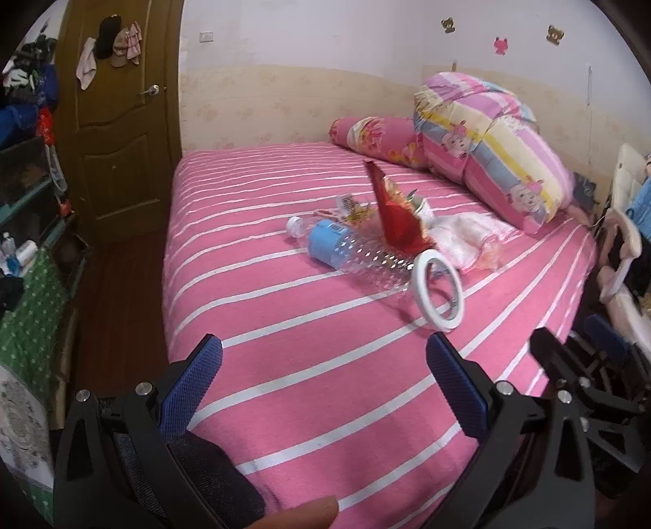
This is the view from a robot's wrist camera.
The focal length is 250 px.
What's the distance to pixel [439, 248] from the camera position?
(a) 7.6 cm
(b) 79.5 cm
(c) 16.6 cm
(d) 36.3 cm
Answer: d
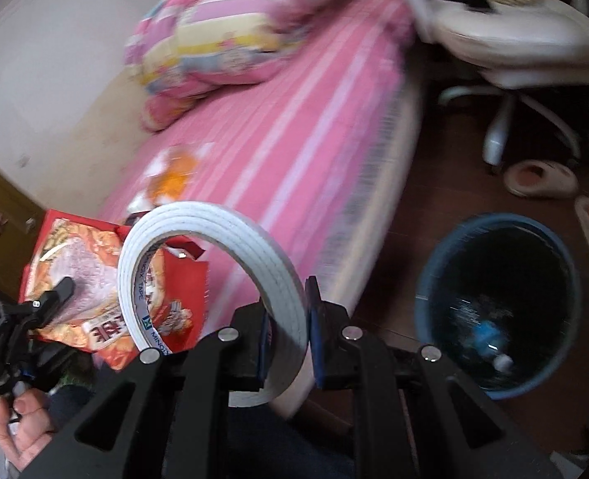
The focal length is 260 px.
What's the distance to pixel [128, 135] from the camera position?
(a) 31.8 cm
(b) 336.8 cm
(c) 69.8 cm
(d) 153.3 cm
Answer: d
